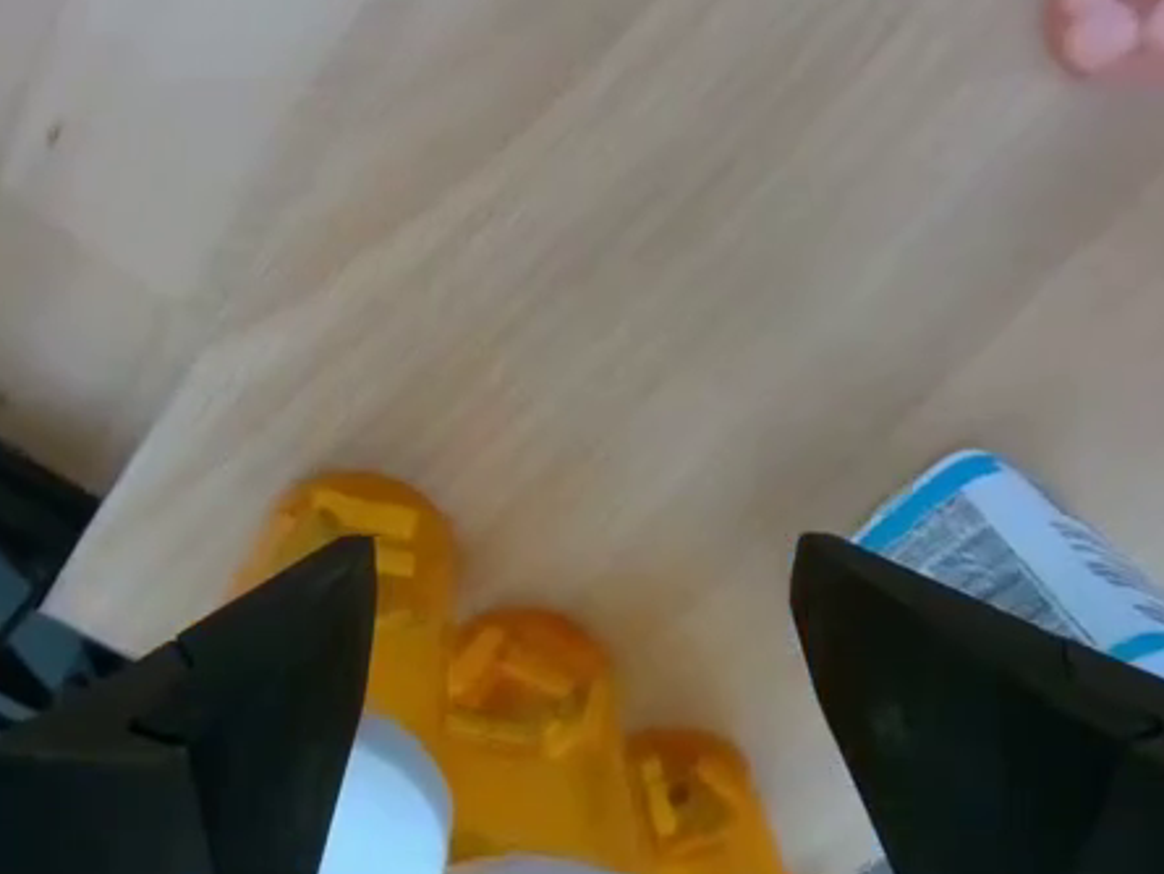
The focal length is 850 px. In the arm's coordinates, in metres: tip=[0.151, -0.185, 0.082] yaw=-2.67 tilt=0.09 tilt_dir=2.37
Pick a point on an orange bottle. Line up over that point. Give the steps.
Orange bottle: at (537, 710)
Spot straight below the gripper: (551, 425)
Offset right in the image ≈ -0.003 m
Offset up in the image ≈ -0.051 m
Image right, in the arm's axes = (cos(yaw), sin(yaw)) = (cos(-2.67), sin(-2.67)) = (-0.891, -0.454)
Image up, in the arm's axes = (-sin(yaw), cos(yaw)) = (0.454, -0.891)
Move = offset right * image right + offset up * image up = -0.003 * (-0.891, -0.454) + (-0.051) * (0.454, -0.891) = (-0.020, 0.047) m
New position = tip + move = (0.151, -0.185) + (-0.020, 0.047) = (0.131, -0.138) m
Length of the move = sqrt((-0.020)^2 + 0.047^2) = 0.051 m
Lined up before the move (within 0.02 m)? 0.051 >= 0.02, so no
